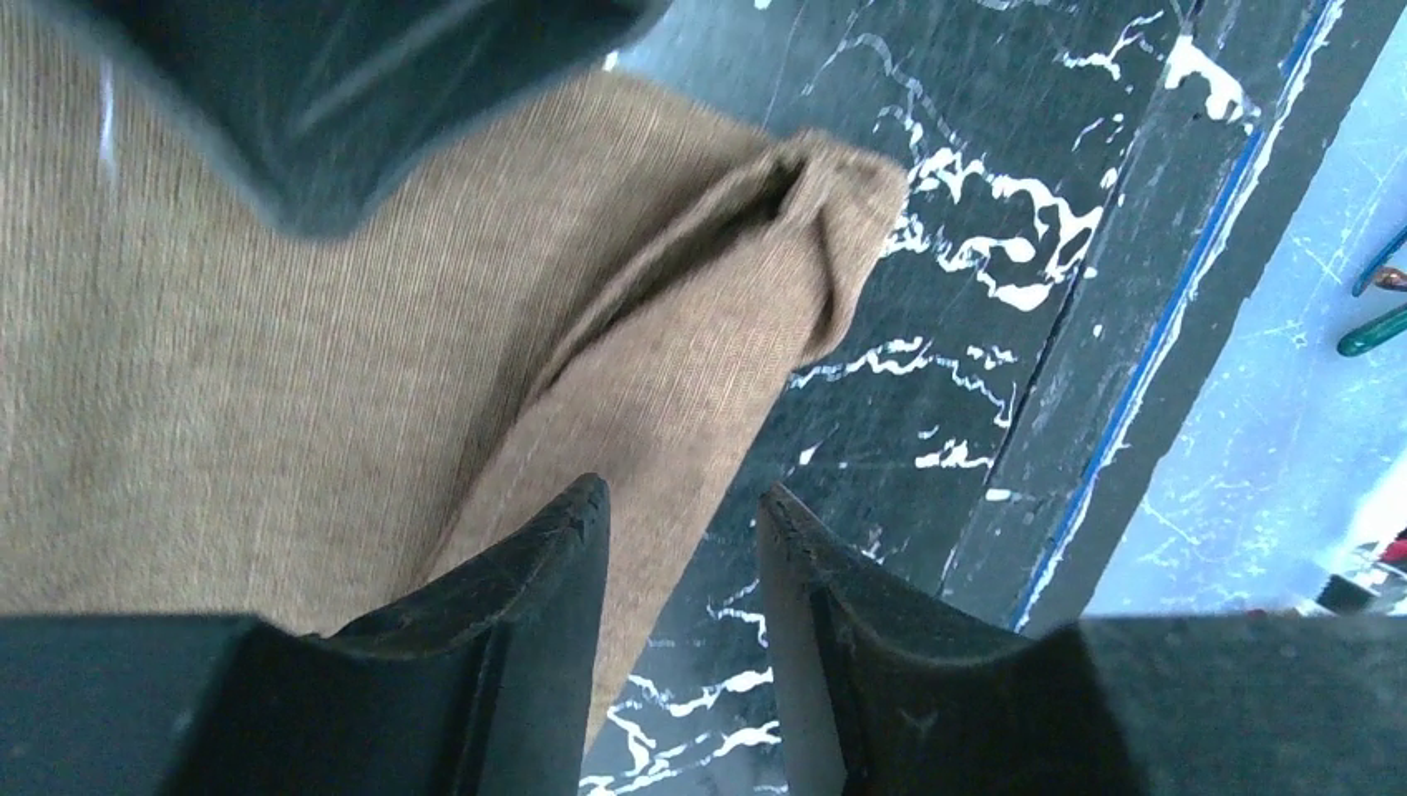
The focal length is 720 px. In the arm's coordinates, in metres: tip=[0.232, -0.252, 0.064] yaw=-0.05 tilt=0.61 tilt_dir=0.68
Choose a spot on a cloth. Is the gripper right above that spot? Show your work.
Cloth: at (301, 413)
Spot straight below the gripper: (619, 423)
Offset right in the image: about -0.067 m
Offset up in the image: about 0.013 m
Image right, in the arm's axes = (cos(yaw), sin(yaw)) = (cos(-0.05), sin(-0.05)) = (0.999, -0.050)
Image up, in the arm's axes = (-sin(yaw), cos(yaw)) = (0.050, 0.999)
Move = offset right * image right + offset up * image up = -0.067 * (0.999, -0.050) + 0.013 * (0.050, 0.999) = (-0.066, 0.016) m
Goal = tip + move = (0.232, -0.252) + (-0.066, 0.016) = (0.166, -0.236) m
Distance to move = sqrt((-0.066)^2 + 0.016^2) = 0.068 m
Lined up (within 0.02 m)? 0.068 >= 0.02, so no
